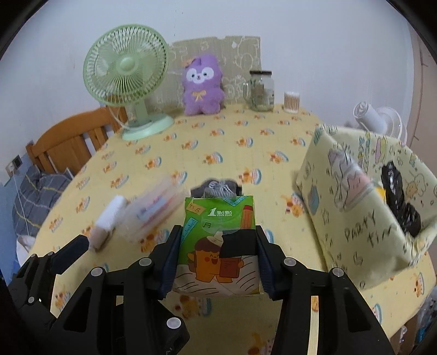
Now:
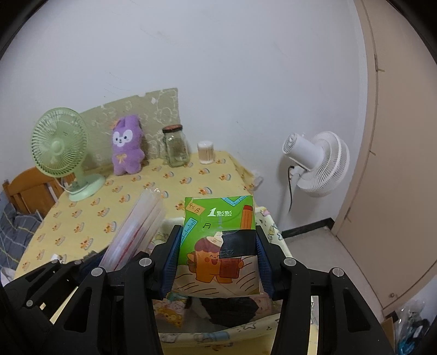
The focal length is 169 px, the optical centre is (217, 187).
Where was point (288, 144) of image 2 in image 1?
[359, 110]
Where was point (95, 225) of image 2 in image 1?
[183, 157]
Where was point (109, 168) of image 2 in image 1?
[175, 110]
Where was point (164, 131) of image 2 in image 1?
[254, 72]
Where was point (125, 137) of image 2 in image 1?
[204, 74]
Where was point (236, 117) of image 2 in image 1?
[314, 76]
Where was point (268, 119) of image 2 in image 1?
[339, 85]
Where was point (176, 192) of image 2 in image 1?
[281, 130]
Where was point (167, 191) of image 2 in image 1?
[269, 128]
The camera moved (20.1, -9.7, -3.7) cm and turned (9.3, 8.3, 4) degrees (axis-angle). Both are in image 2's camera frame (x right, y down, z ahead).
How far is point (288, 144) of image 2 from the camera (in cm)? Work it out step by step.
In image 1: (359, 110)
Lens distortion: too large to triangulate
Depth by eye ≈ 59.2 cm
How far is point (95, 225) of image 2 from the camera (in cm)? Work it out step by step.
In image 1: (183, 157)
Lens distortion: too large to triangulate
Depth by eye ≈ 33.9 cm
